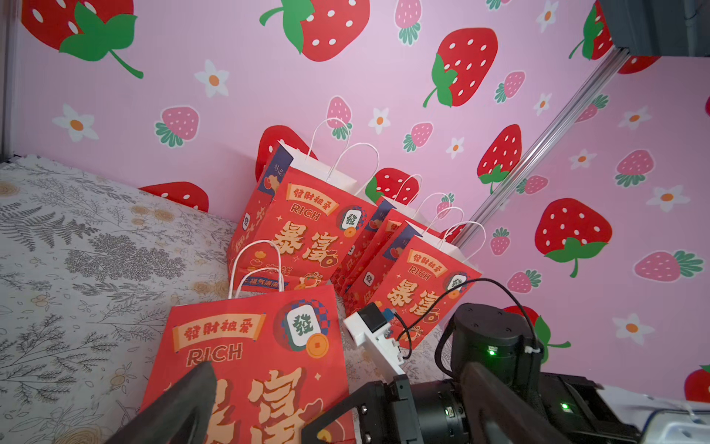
Input: Which is farther out, the surface at <354, 301> or the surface at <251, 87>?
Output: the surface at <354, 301>
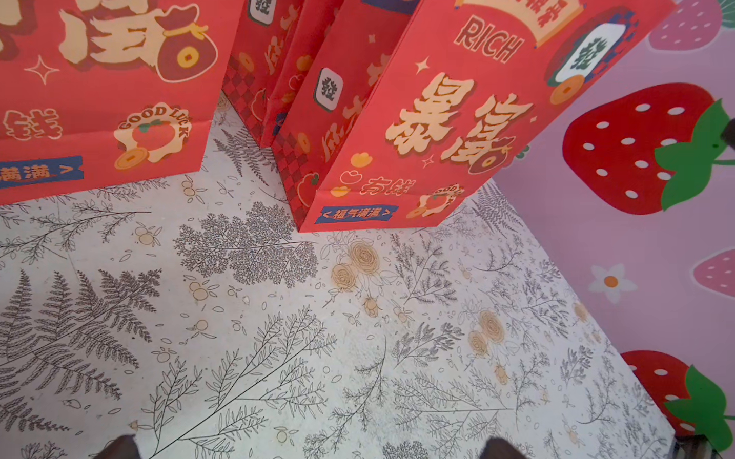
Input: Which is farther out, the surface at <513, 29> or the surface at <518, 192>?
Output: the surface at <518, 192>
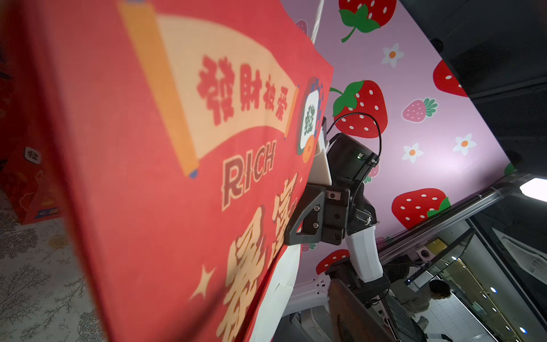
Input: Which is farther out, the surface at <51, 272> or the surface at <257, 82>?
Output: the surface at <51, 272>
